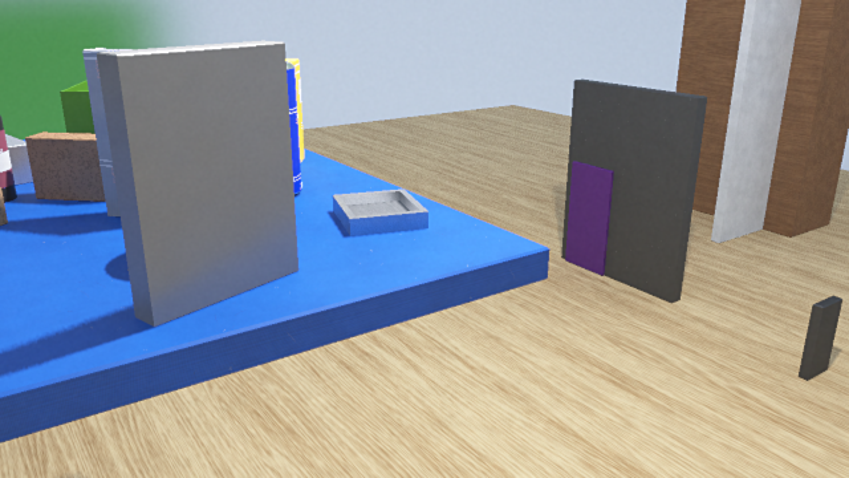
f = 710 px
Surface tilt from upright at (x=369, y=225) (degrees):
1
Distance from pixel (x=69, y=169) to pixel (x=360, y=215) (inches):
11.9
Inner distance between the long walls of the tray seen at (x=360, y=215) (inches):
2.3
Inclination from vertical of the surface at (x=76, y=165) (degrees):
0
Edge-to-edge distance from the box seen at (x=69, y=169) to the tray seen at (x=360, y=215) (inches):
8.9
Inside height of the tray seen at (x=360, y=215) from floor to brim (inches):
0.4
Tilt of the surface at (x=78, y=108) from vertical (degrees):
0
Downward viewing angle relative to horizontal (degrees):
20
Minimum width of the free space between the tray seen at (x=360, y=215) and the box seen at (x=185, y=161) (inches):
3.3
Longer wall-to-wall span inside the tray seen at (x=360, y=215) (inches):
2.6
